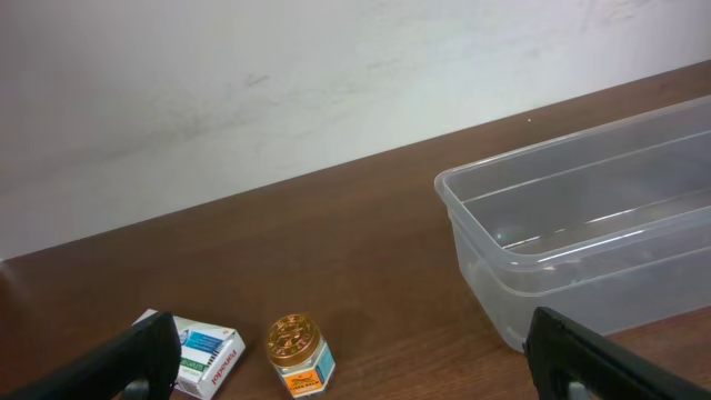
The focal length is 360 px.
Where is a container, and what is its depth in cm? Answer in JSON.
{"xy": [579, 210], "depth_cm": 34.7}
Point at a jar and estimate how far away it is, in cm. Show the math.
Location: (297, 348)
Edge pixels: (276, 367), (326, 342)
Size in pixels = √((326 - 276)² + (367 - 342)²) = 56 px
True size ≈ 3.9 cm
Depth = focal length · true size / size in pixels = 360 · 3.9 / 56 = 25.1 cm
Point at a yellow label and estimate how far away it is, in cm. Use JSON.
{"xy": [304, 382], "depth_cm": 26.2}
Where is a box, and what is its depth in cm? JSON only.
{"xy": [211, 342], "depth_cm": 30.2}
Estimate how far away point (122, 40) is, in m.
0.497
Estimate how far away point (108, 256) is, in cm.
54.1
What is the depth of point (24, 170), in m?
0.550
